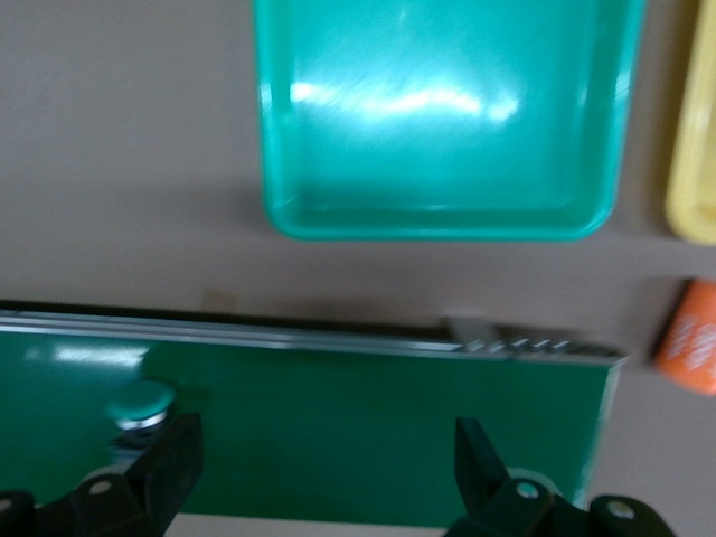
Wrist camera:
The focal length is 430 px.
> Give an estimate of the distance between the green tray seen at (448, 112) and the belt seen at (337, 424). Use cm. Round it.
24
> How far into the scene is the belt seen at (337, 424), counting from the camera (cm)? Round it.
31
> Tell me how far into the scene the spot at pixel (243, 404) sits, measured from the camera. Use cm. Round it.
31
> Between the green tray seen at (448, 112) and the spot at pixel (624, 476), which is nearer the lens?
green tray seen at (448, 112)
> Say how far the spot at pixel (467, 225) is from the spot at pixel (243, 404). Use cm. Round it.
21
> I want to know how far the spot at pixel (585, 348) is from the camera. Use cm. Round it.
31
